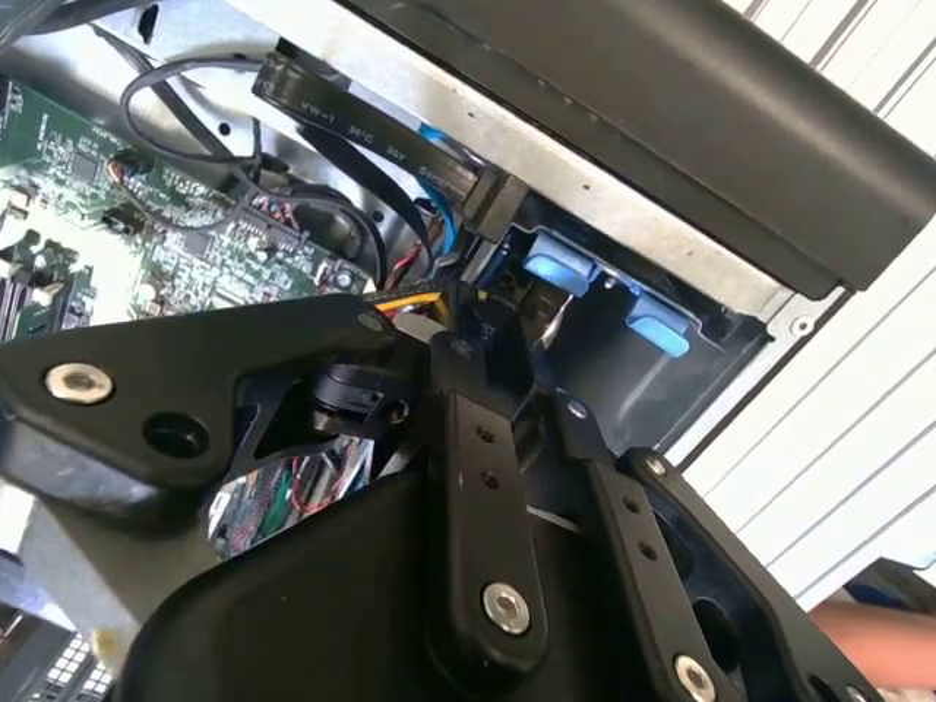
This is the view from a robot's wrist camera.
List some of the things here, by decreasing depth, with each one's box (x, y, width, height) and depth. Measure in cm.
1. green circuit board: [0, 79, 371, 259], 28.2 cm
2. black cable: [108, 161, 146, 72], 27.2 cm
3. black cable: [120, 57, 269, 231], 26.3 cm
4. black cable: [94, 26, 139, 130], 24.7 cm
5. black cable: [300, 126, 134, 143], 15.2 cm
6. blue plastic latch: [626, 294, 64, 64], 14.2 cm
7. blue plastic latch: [524, 234, 76, 63], 13.9 cm
8. open metal computer case: [0, 0, 936, 607], 12.7 cm
9. blue cable: [418, 124, 38, 130], 11.8 cm
10. black ribbon cable: [253, 53, 225, 150], 10.0 cm

